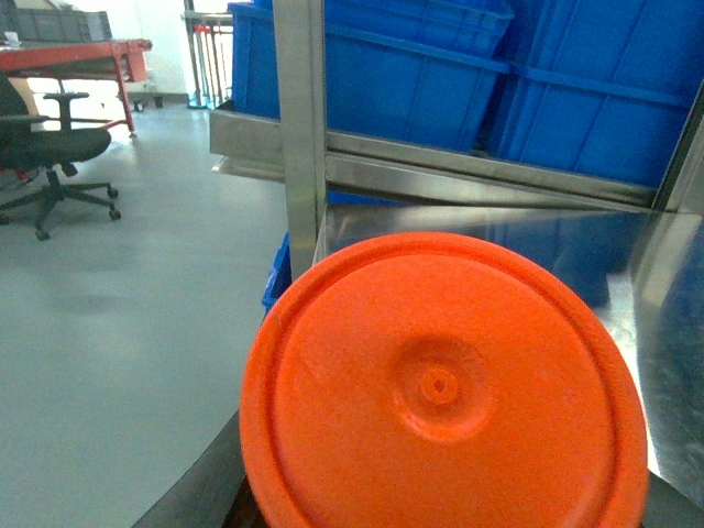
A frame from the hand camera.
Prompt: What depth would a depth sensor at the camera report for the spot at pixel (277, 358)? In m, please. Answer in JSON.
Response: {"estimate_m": 0.065}

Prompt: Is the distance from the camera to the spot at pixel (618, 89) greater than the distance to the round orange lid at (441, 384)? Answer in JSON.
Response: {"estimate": true}

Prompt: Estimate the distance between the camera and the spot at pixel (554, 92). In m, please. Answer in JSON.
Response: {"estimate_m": 0.719}

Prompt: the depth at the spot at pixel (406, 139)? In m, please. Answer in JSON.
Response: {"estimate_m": 0.815}

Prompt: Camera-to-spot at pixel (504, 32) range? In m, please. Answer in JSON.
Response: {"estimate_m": 0.720}

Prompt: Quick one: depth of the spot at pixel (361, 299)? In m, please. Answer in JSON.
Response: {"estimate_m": 0.066}

